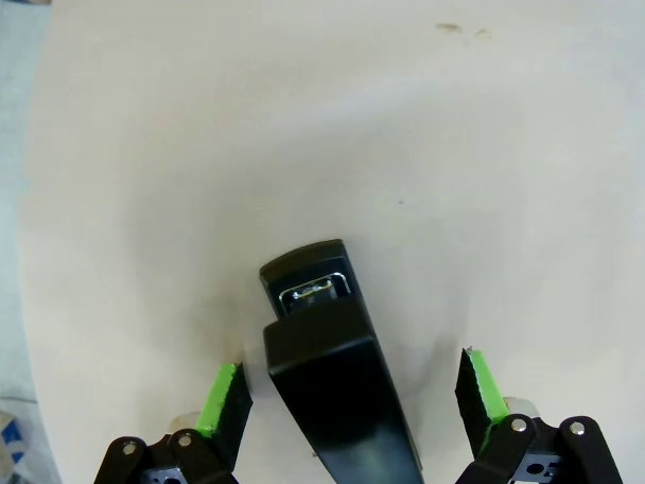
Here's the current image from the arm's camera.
1. Determine whether point (206, 413) or point (397, 318) is closer to the camera.
1) point (397, 318) 2) point (206, 413)
2) point (206, 413)
2. Give me the direct distance from point (206, 413) to point (480, 45).
1) 28.3 cm 2) 16.7 cm 3) 9.9 cm
2) 16.7 cm
3. I'd like the distance from the camera to point (421, 52).
1) 24.8 cm 2) 13.3 cm 3) 46.4 cm
2) 13.3 cm
4. dist point (290, 269) to point (397, 318)?
1) 2.9 cm 2) 4.9 cm
2) 4.9 cm
